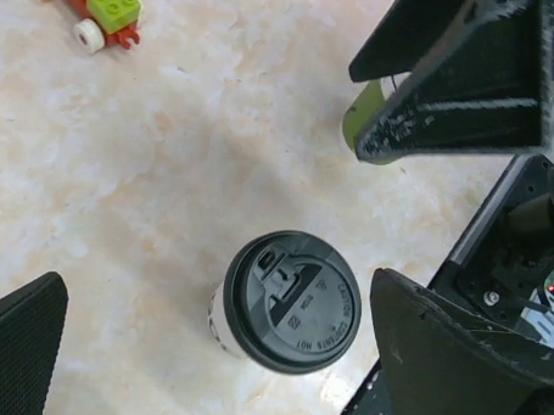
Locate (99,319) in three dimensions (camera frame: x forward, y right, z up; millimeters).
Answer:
(386, -135, -85)

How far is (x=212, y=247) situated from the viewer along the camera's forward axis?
0.438 m

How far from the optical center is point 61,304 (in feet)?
0.456

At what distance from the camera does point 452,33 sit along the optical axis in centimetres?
22.0

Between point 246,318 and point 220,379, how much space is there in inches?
4.82

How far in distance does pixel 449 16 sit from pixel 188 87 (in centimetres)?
24.7

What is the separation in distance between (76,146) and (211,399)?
231 millimetres

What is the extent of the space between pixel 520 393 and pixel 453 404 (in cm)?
2.3

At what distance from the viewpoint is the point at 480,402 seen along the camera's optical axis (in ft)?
0.298

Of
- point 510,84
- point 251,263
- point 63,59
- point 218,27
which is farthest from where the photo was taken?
point 218,27

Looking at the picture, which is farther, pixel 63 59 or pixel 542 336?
pixel 542 336

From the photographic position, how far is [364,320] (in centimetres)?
47.0

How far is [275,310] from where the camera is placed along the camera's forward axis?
12.42 inches

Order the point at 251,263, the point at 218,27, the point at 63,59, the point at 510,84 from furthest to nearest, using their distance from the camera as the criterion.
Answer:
the point at 218,27 → the point at 63,59 → the point at 251,263 → the point at 510,84

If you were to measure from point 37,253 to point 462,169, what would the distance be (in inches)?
16.56

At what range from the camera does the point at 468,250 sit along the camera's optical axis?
53.4 cm

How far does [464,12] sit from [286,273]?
0.174m

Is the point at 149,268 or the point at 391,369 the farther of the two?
the point at 149,268

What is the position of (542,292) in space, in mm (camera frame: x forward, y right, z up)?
(544, 258, -84)

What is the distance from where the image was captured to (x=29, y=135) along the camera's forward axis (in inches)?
16.10

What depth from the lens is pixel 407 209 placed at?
525 millimetres

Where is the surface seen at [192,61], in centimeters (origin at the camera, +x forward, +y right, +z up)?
(48.7, -7.9, 13.6)

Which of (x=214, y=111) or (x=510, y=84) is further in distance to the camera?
(x=214, y=111)
